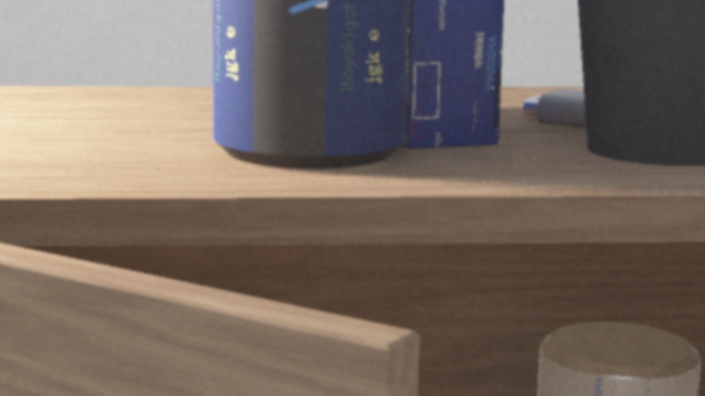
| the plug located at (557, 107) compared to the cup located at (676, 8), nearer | the cup |
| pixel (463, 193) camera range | 0.490 metres |
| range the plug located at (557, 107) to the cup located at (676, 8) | 0.107 metres |
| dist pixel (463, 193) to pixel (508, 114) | 0.174 metres |
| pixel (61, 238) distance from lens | 0.473 metres |
